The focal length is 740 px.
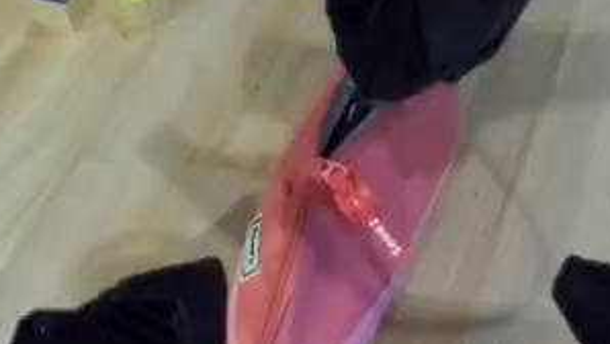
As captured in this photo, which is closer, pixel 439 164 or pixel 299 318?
pixel 299 318

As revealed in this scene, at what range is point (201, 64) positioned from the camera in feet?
1.76

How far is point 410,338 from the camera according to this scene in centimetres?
43.8

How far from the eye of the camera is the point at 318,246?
368 mm

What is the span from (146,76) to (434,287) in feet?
0.81

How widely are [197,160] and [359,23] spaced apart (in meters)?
0.18

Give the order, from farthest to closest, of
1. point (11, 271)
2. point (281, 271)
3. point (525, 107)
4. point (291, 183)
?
point (525, 107)
point (11, 271)
point (291, 183)
point (281, 271)

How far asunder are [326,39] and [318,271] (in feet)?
0.77

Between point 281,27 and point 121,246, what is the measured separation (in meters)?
0.21

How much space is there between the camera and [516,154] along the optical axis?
509 mm

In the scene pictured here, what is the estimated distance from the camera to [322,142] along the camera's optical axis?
394 mm

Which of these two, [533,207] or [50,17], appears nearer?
[533,207]

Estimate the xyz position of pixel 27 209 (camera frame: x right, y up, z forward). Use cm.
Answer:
(-18.0, -2.4, 46.8)

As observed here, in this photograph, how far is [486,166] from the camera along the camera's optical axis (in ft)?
1.65

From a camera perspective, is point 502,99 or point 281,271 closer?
point 281,271

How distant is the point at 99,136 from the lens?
500mm

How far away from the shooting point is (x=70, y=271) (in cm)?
44.7

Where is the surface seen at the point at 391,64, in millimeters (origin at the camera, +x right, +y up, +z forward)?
(39, 49, 351)

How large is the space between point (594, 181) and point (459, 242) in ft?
0.33

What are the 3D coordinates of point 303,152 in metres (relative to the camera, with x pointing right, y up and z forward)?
(-0.001, 0.010, 0.399)

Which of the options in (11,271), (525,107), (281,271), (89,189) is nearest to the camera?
(281,271)

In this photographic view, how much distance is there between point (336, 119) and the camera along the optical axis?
0.40 m

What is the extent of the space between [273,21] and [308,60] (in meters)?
0.04
